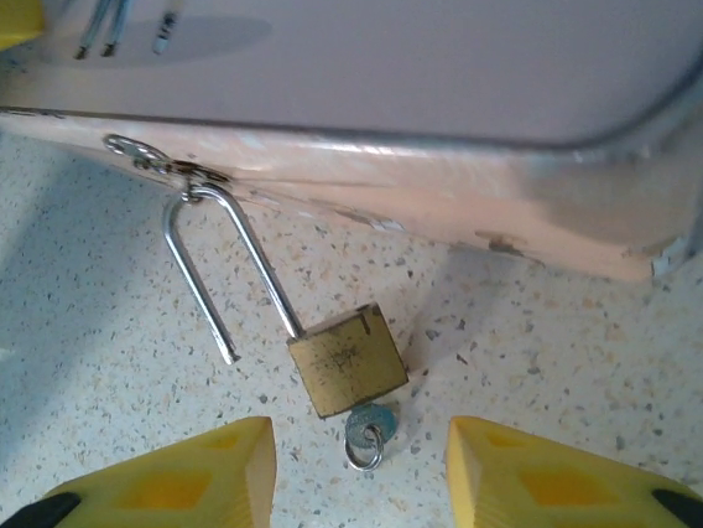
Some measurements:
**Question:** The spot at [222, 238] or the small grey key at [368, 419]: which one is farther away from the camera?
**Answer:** spot at [222, 238]

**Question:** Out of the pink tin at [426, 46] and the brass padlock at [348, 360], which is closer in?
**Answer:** pink tin

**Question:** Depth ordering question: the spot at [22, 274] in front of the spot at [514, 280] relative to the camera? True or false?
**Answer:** False

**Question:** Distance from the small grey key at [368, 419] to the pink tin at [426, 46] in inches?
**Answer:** 4.5

